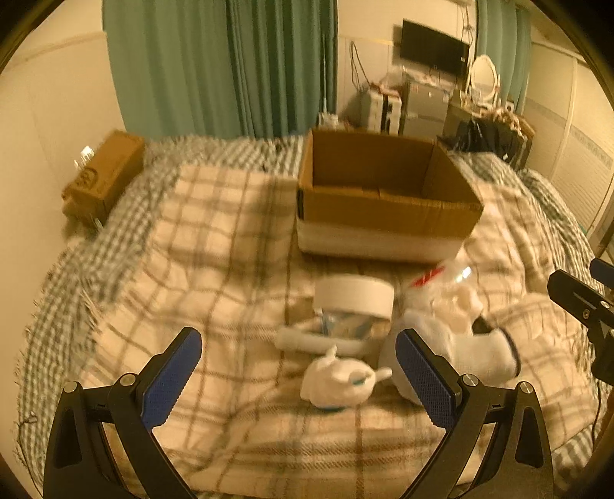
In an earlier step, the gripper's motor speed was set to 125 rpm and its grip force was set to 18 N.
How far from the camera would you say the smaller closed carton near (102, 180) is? roughly 35.0cm
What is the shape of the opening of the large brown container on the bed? Roughly rectangular
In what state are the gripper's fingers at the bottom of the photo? Open, holding nothing
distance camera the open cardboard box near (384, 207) roughly 19.9cm
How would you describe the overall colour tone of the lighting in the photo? The lighting has a warm, yellowish tone.
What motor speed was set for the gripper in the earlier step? 125 rpm
